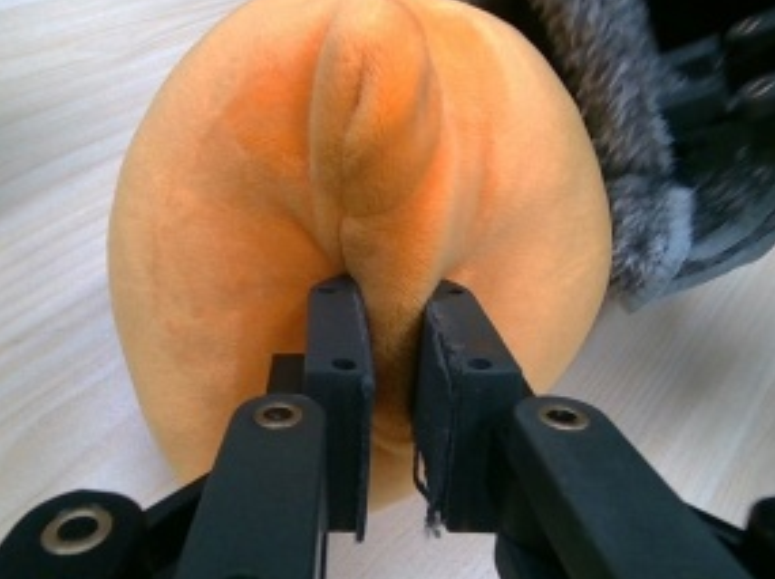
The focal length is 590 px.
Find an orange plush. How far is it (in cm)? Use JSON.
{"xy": [360, 145], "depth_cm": 8.6}
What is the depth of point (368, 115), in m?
0.084
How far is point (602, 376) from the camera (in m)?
0.219
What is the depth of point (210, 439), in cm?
12.0
